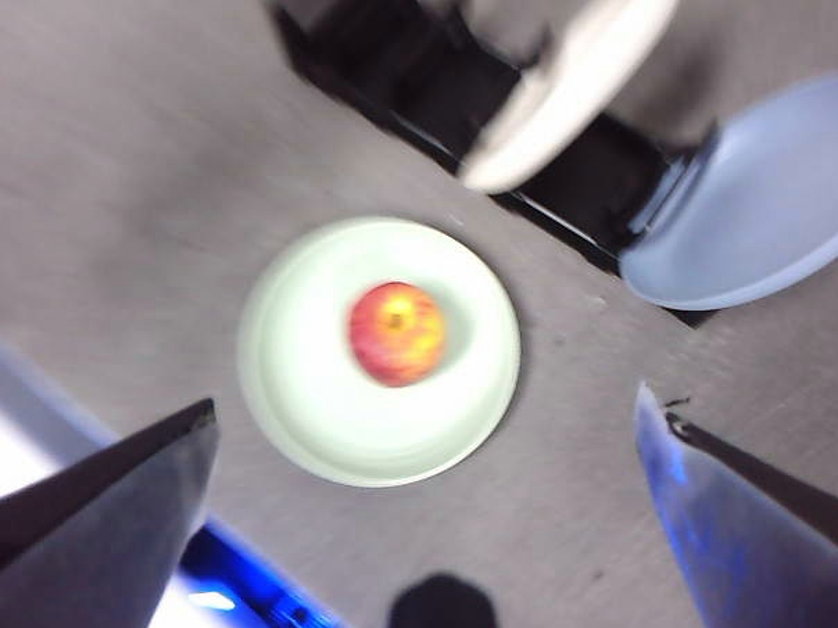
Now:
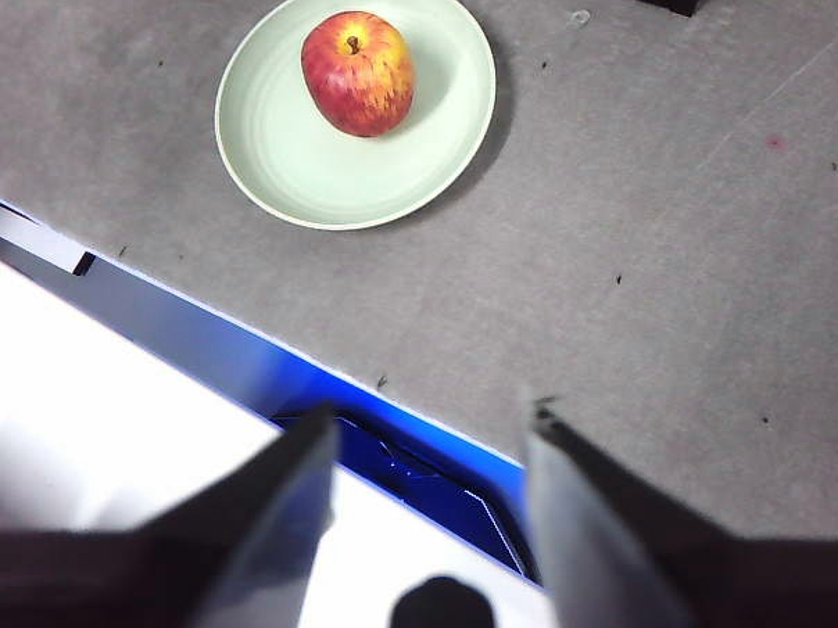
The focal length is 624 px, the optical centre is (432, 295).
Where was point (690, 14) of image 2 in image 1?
[694, 326]
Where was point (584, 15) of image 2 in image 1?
[601, 304]
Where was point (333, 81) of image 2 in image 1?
[377, 354]
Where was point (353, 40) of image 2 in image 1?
[396, 317]
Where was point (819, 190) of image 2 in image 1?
hidden
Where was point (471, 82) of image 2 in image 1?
[493, 350]
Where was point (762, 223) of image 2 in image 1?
hidden
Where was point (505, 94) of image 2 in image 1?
[521, 363]
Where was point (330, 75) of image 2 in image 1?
[375, 349]
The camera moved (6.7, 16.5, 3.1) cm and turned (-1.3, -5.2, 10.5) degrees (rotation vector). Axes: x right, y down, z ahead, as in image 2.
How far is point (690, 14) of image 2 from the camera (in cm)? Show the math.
Match in image 1: (694, 326)
Lens distortion: small
Without the rotation = (694, 326) rotated by (1.3, 5.2, -10.5) degrees = (763, 257)
Shift in y = 257 − 14 = 243 px
Pixels from centre = 257 − 295 = -38 px
Depth = (focal length × move down − pixels from centre × move ahead) / shift = (624 × 16.5 − (-38) × 3.1) / 243 = (10296 − (-117.8)) / 243 = 10413.8 / 243 = 42.9 cm
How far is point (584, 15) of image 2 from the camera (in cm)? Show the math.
Match in image 1: (601, 304)
Lens distortion: small
Without the rotation = (601, 304) rotated by (1.3, 5.2, -10.5) degrees = (661, 253)
Shift in y = 253 − 15 = 238 px
Pixels from centre = 253 − 295 = -42 px
Depth = (focal length × move down − pixels from centre × move ahead) / shift = (624 × 16.5 − (-42) × 3.1) / 238 = (10296 − (-130.2)) / 238 = 10426.2 / 238 = 43.8 cm
